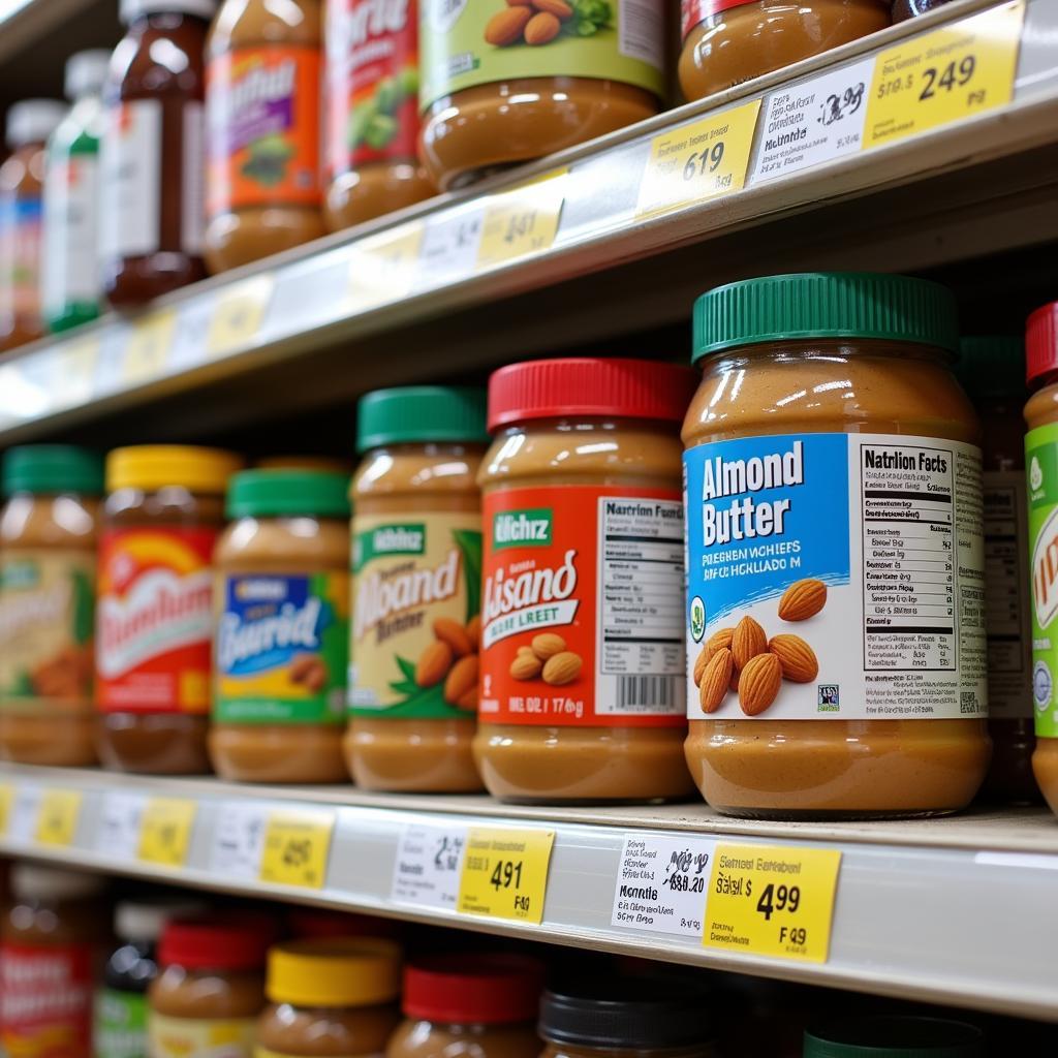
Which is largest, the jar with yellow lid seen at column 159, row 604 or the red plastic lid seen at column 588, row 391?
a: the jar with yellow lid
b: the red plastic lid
a
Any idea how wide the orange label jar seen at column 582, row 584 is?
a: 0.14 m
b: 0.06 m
b
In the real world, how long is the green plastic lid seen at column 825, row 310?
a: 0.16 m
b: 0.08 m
b
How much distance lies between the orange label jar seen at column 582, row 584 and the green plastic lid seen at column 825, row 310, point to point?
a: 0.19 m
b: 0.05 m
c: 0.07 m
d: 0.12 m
d
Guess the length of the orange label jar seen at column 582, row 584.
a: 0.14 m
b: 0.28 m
a
